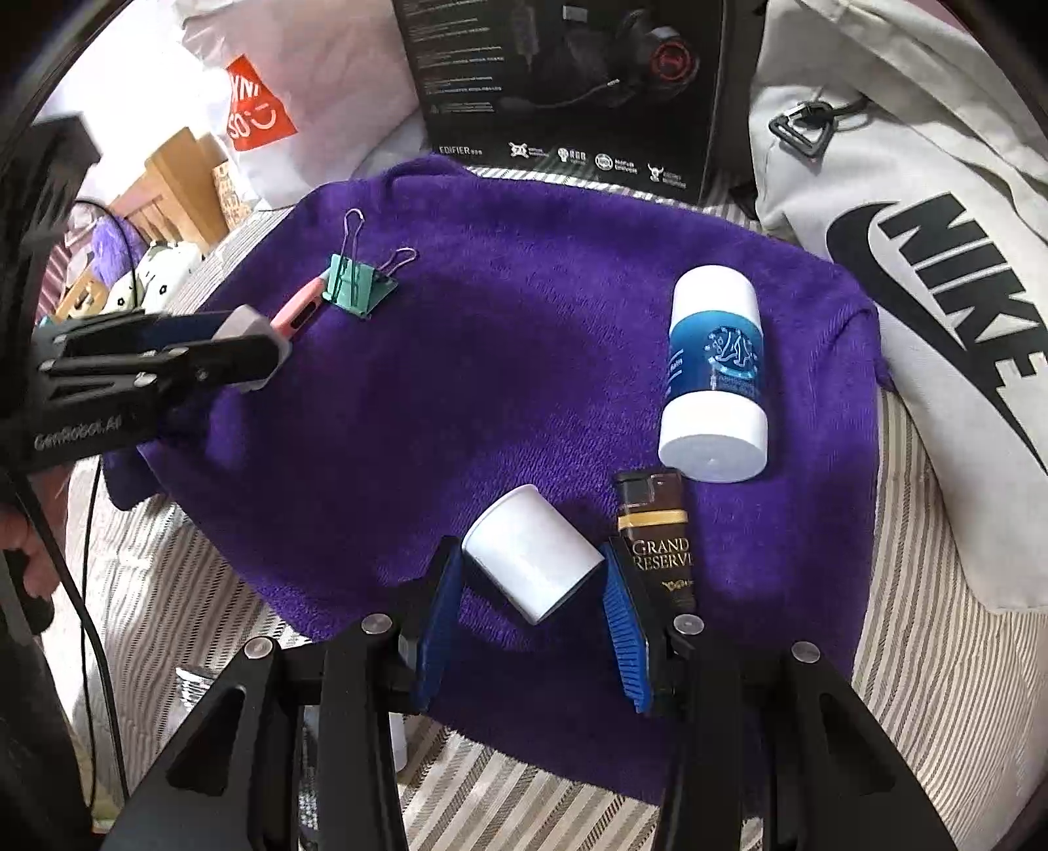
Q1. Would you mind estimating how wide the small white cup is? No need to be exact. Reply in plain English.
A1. About 3 centimetres.

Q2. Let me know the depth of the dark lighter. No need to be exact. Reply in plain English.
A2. The depth is 12 centimetres.

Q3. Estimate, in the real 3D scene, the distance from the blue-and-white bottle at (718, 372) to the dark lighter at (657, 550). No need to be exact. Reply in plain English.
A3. I get 6 centimetres.

